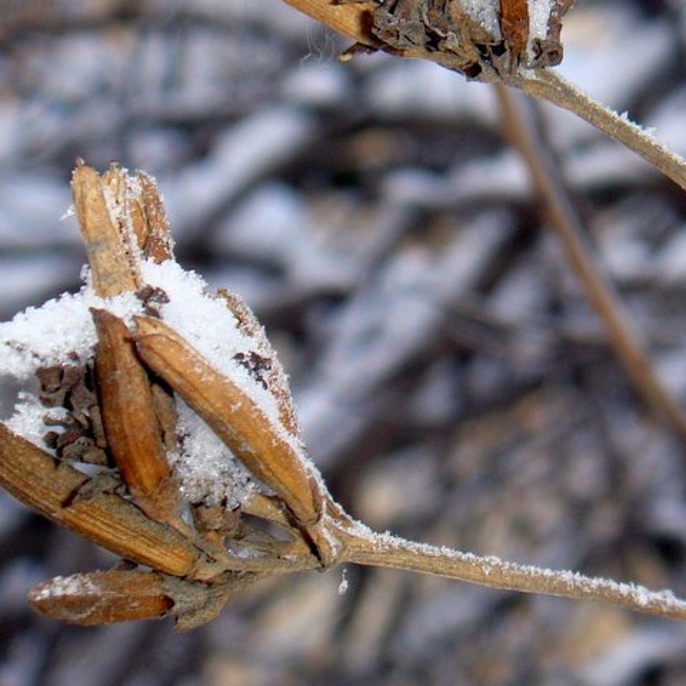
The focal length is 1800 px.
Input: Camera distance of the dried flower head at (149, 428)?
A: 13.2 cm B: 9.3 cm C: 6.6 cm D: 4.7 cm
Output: B
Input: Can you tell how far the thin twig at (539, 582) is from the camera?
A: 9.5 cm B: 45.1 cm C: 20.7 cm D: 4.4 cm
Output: A
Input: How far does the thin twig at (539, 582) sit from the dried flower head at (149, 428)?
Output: 2.2 cm.
